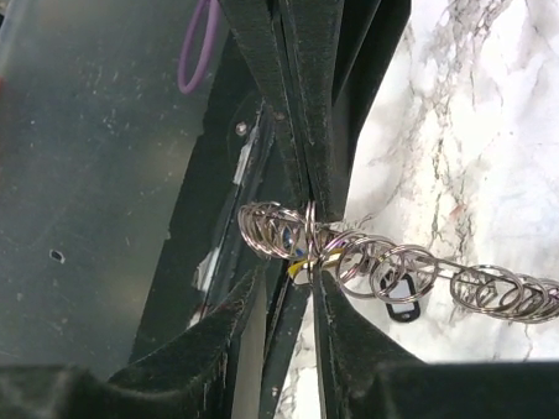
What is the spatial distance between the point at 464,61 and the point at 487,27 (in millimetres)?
30

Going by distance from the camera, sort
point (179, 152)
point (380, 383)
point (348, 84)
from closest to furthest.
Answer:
point (380, 383), point (348, 84), point (179, 152)

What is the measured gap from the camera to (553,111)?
31.9cm

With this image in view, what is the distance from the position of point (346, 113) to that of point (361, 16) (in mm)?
28

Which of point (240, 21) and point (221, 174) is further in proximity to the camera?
point (221, 174)

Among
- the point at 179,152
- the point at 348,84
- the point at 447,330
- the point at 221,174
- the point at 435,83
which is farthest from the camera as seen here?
the point at 179,152

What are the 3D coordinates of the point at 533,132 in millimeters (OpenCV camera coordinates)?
(174, -53, 322)

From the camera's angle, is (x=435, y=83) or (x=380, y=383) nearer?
(x=380, y=383)

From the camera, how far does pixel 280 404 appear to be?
0.367m

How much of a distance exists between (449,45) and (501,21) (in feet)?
0.130

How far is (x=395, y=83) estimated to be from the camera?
0.380 meters

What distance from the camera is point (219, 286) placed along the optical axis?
414mm

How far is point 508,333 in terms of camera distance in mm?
303

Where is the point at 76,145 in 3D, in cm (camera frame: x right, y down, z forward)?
(-22.1, -7.0, 54.1)

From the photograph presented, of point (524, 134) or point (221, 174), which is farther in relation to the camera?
point (221, 174)

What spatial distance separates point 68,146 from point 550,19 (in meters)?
0.479

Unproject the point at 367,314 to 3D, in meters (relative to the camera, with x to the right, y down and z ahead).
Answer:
(0.065, 0.077, 0.351)

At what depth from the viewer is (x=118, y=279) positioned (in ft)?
1.540

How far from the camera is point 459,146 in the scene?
34.4 centimetres

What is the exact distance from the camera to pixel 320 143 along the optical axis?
0.134 meters

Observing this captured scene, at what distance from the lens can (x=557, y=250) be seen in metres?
0.300

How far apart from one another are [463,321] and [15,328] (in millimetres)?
453

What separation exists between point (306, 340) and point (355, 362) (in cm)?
29.9
